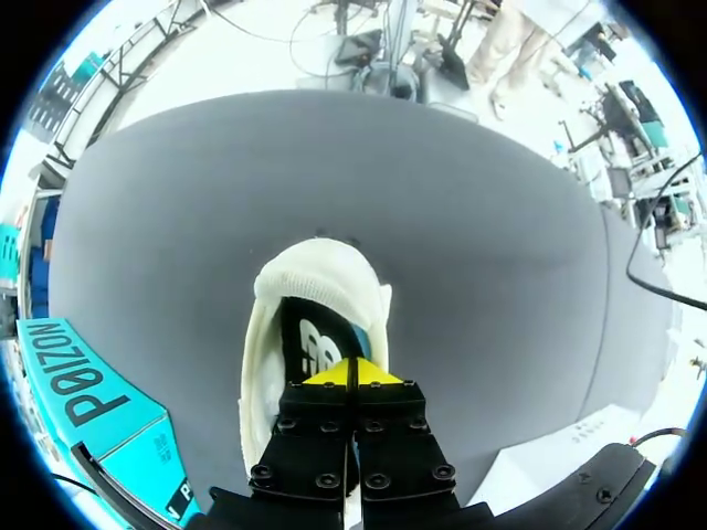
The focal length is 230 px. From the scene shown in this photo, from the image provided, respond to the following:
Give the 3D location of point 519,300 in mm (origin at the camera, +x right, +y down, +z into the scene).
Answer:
(170, 31, 196)

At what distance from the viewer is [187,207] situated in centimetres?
19.4

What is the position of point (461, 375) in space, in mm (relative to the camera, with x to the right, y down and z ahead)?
(100, 99, 188)

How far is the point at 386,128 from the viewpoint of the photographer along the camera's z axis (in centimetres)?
20.6

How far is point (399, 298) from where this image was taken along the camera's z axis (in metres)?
0.192

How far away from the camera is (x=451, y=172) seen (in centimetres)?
20.4

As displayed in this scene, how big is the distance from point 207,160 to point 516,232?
34.3 cm

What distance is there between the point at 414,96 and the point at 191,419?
3.896 feet

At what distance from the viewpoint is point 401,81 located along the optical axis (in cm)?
73.8

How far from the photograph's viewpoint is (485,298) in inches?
7.66

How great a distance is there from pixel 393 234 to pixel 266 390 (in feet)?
0.503

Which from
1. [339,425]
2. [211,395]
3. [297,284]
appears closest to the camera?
[339,425]

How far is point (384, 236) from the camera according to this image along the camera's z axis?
0.196 metres

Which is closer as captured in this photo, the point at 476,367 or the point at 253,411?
the point at 253,411

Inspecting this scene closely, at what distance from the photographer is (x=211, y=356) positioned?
0.182m

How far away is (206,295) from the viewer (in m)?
0.187

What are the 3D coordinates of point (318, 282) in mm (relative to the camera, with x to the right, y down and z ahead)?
(-13, 4, 86)

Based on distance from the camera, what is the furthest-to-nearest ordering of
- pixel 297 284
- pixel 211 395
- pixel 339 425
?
pixel 211 395, pixel 297 284, pixel 339 425

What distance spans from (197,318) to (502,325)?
0.976 ft

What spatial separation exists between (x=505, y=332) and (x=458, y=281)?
78 mm

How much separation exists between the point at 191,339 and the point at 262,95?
286mm

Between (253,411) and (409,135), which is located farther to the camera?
(409,135)

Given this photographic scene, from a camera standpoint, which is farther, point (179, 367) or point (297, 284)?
point (179, 367)
